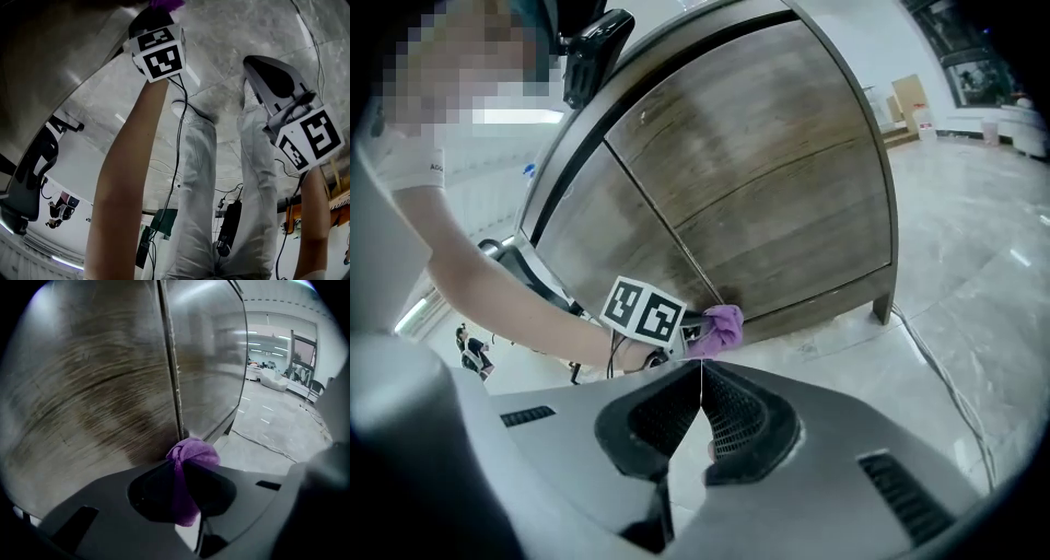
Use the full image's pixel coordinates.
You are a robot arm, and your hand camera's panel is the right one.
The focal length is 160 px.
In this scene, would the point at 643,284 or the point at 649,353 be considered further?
the point at 649,353

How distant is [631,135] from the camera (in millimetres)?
197

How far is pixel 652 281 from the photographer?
1.126 ft

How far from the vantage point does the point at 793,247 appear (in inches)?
10.12

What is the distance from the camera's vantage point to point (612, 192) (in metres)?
0.251

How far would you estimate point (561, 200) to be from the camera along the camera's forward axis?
0.875 ft

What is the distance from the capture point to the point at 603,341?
19.5 cm

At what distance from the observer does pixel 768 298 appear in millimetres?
321

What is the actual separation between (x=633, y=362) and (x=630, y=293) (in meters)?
0.105

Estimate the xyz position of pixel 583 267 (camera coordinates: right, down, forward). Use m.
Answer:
(-0.287, -0.029, 0.352)

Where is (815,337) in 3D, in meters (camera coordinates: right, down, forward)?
(0.343, 0.176, 0.430)

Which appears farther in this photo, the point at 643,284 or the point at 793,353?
the point at 793,353

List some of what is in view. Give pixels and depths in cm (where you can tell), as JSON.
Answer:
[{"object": "brown wooden cabinet", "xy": [766, 186], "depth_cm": 21.5}, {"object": "grey stone-look floor", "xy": [963, 284]}, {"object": "white cable", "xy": [941, 372]}, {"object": "pale grey polished stone-tile floor", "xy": [975, 240]}]

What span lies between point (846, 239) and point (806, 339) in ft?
1.119

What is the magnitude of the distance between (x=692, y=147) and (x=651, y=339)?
26.6cm

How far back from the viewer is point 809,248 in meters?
0.252

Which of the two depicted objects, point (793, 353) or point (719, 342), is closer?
point (719, 342)

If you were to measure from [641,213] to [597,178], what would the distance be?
0.106 metres
